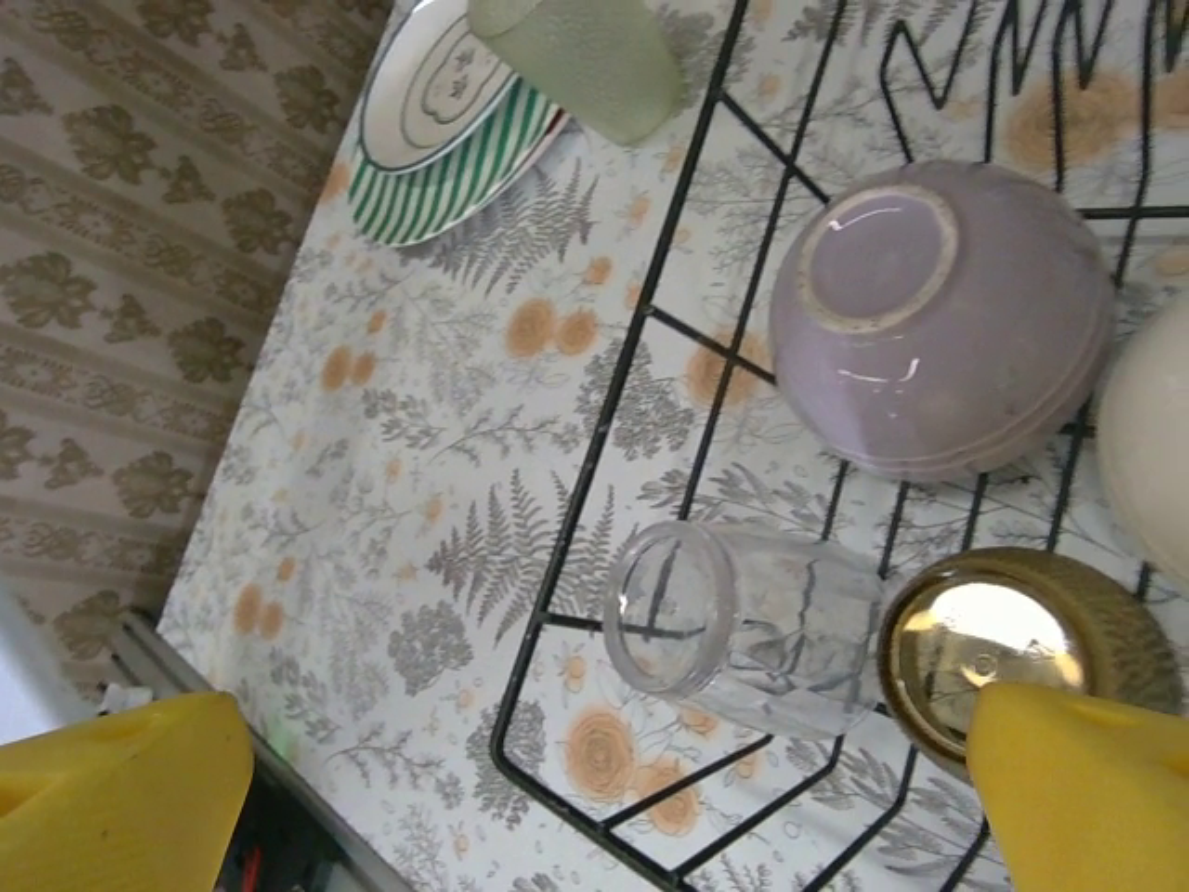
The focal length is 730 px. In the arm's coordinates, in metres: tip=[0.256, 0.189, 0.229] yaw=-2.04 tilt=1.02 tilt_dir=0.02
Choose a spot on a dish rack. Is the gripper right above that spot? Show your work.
Dish rack: at (612, 393)
Going straight down, the gripper lands at: (893, 734)
Offset right in the image ≈ -0.069 m
Offset up in the image ≈ 0.110 m
Image right, in the arm's axes = (cos(yaw), sin(yaw)) = (cos(-2.04), sin(-2.04)) = (-0.452, -0.892)
Image up, in the arm's axes = (-sin(yaw), cos(yaw)) = (0.892, -0.452)
Move = offset right × image right + offset up × image up = -0.069 × (-0.452, -0.892) + 0.110 × (0.892, -0.452) = (0.129, 0.012) m
Goal = tip + move = (0.256, 0.189) + (0.129, 0.012) = (0.385, 0.201) m
Distance to move = √(0.129² + 0.012²) = 0.130 m
Lined up (within 0.02 m)? 0.130 ≥ 0.02, so no
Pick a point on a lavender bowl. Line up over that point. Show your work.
Lavender bowl: at (939, 316)
Going straight down, the gripper lands at: (893, 734)
Offset right in the image ≈ 0.032 m
Offset up in the image ≈ 0.112 m
Image right, in the arm's axes = (cos(yaw), sin(yaw)) = (cos(-2.04), sin(-2.04)) = (-0.452, -0.892)
Image up, in the arm's axes = (-sin(yaw), cos(yaw)) = (0.892, -0.452)
Move = offset right × image right + offset up × image up = 0.032 × (-0.452, -0.892) + 0.112 × (0.892, -0.452) = (0.085, -0.079) m
Goal = tip + move = (0.256, 0.189) + (0.085, -0.079) = (0.341, 0.110) m
Distance to move = √(0.085² + (-0.079)²) = 0.116 m
Lined up before moving (within 0.02 m)? 0.116 ≥ 0.02, so no
